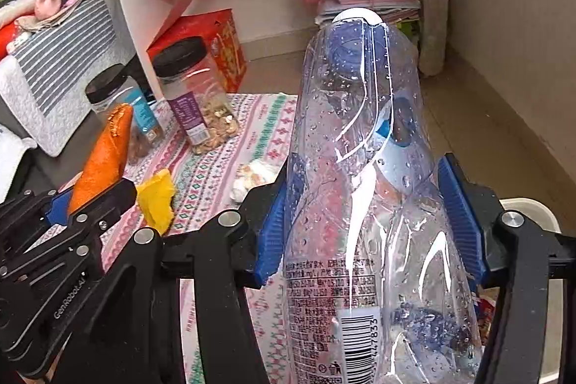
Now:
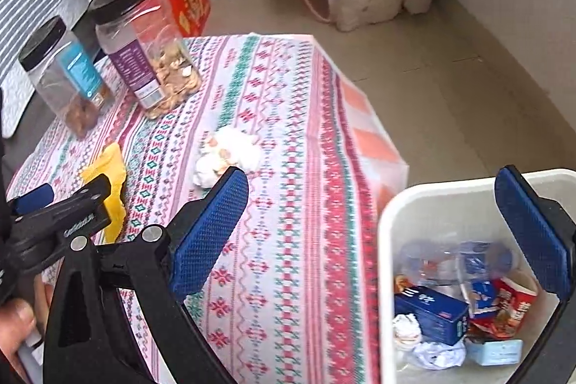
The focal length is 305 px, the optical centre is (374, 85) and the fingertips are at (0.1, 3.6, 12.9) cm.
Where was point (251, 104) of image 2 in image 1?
[277, 146]
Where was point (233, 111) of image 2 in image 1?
[263, 151]
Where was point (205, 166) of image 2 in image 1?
[240, 185]
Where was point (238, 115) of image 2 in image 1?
[267, 153]
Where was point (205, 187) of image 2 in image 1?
[238, 202]
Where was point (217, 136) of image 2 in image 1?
[251, 165]
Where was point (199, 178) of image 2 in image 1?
[234, 194]
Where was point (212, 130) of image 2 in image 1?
[247, 162]
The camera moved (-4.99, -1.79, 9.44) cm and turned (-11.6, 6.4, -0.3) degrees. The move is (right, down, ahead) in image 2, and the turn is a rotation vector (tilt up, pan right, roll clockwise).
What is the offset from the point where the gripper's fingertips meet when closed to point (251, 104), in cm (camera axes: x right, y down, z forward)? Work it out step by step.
Same point in image 1: (277, 146)
Lens distortion: too large to triangulate
Depth by eye ≈ 32.2 cm
Right of the camera ≈ -13.7 cm
Down from the camera ≈ 2.1 cm
Offset = (right, down, depth) − fingertips = (-13.7, 2.1, 32.2) − (0.1, 3.6, 12.9) = (-13.8, -1.5, 19.3) cm
Would the fingertips close on that exact spot? no
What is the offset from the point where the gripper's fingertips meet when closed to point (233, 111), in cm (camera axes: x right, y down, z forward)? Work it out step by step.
Same point in image 1: (263, 151)
Lens distortion: too large to triangulate
Depth by eye ≈ 31.1 cm
Right of the camera ≈ -15.6 cm
Down from the camera ≈ 2.9 cm
Offset = (right, down, depth) − fingertips = (-15.6, 2.9, 31.1) − (0.1, 3.6, 12.9) = (-15.7, -0.7, 18.2) cm
Would the fingertips close on that exact spot? no
